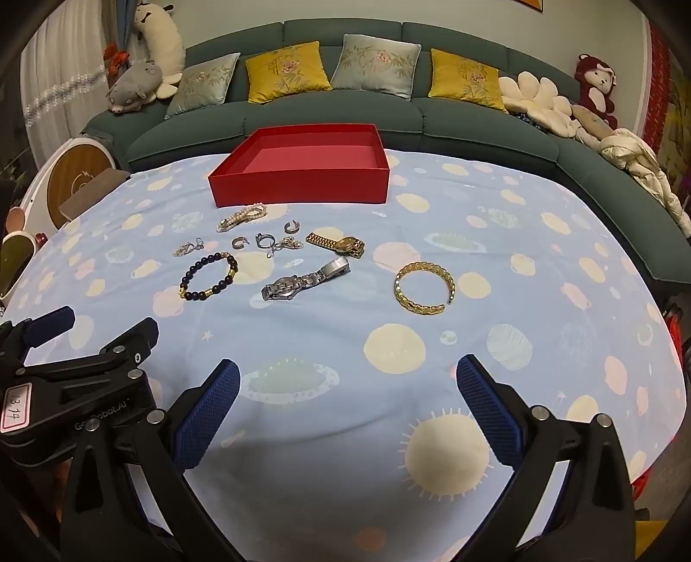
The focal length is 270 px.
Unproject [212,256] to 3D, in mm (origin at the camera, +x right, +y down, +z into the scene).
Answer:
(-144, -26, 262)

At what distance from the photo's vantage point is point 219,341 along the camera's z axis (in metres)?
0.20

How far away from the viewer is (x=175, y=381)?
16.8cm

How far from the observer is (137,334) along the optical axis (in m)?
0.11

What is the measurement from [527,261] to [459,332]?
0.15m

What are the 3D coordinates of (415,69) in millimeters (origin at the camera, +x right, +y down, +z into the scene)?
(369, -1111, 1044)

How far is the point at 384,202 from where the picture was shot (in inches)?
13.15

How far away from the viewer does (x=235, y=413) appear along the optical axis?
15.7 cm

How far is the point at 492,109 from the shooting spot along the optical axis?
964 mm

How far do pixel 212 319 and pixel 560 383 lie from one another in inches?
12.31

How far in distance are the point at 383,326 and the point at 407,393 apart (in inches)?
2.30

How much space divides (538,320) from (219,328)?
29.4 centimetres

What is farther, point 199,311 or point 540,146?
point 540,146

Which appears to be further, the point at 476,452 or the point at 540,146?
the point at 540,146

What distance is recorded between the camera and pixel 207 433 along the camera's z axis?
0.237 feet

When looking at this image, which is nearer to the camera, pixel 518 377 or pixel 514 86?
pixel 518 377

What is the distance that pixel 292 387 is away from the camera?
0.17 m

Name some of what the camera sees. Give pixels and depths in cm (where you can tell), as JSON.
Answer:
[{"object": "dark bead bracelet", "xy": [210, 277]}, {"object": "gold watch", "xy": [337, 243], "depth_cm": 27.0}, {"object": "pearl bracelet", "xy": [242, 217]}, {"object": "empty red box", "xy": [302, 186], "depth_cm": 31.6}, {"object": "gold bangle", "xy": [426, 286]}, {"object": "silver watch", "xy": [305, 280], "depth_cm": 24.1}]
